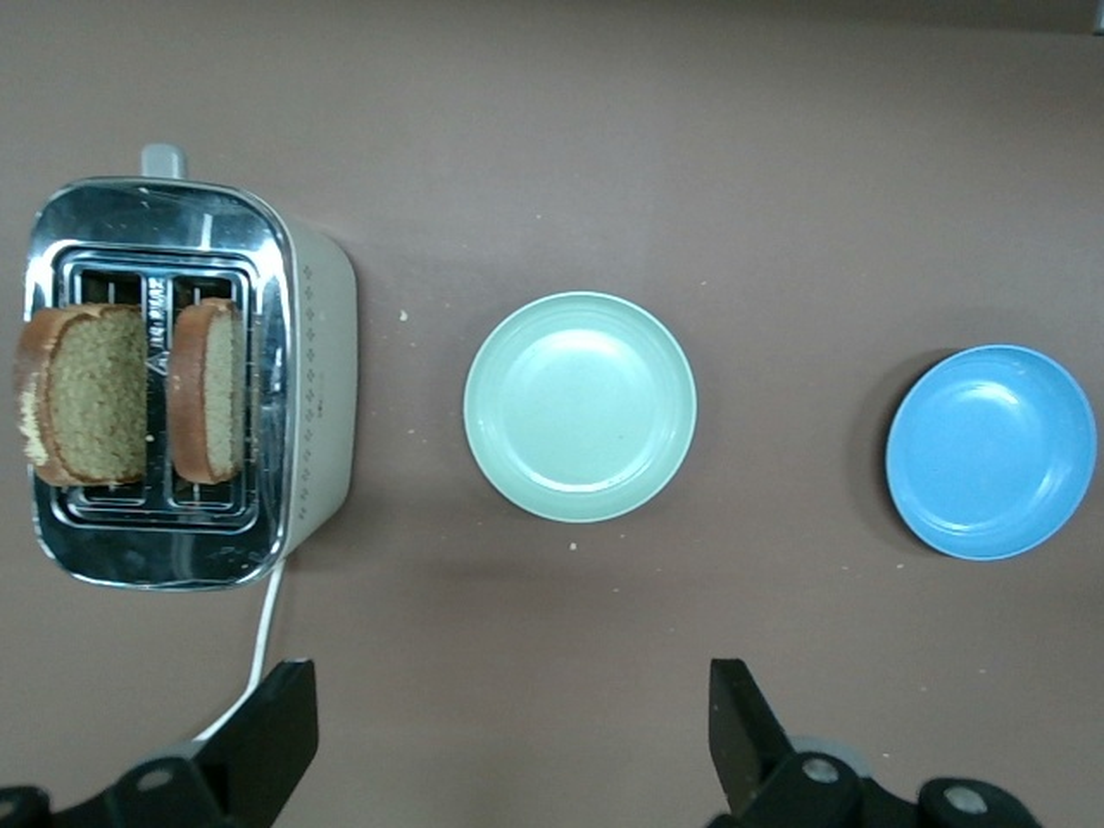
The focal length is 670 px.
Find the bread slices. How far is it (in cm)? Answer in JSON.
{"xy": [85, 394], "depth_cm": 37.3}
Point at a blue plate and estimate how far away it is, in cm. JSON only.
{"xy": [994, 454], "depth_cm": 61.1}
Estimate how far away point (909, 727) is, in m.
0.648
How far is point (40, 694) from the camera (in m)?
0.593
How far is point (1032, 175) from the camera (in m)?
0.594
